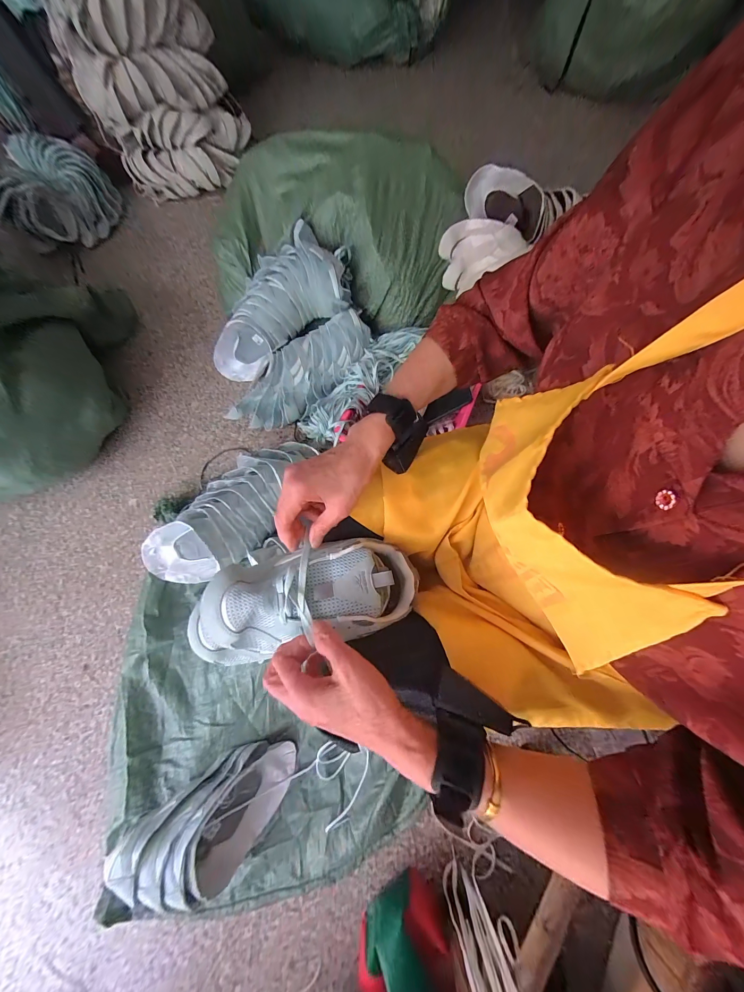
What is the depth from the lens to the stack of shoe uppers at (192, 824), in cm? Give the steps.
Edges: (106, 889), (297, 748)
Real span parallel to the image plane ≈ 45.9 cm
Span in pixels = √((297 - 106)² + (889 - 748)²) = 237 px
Focal length ≈ 310 px
Depth = focal length × real span / span in pixels = 310 × 45.9 / 237 = 60.0 cm
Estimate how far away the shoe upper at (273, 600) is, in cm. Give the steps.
Edges: (187, 629), (416, 571)
Real span parallel to the image plane ≈ 27.9 cm
Span in pixels = √((416 - 187)² + (629 - 571)²) = 236 px
Depth = focal length × real span / span in pixels = 310 × 27.9 / 236 = 36.6 cm
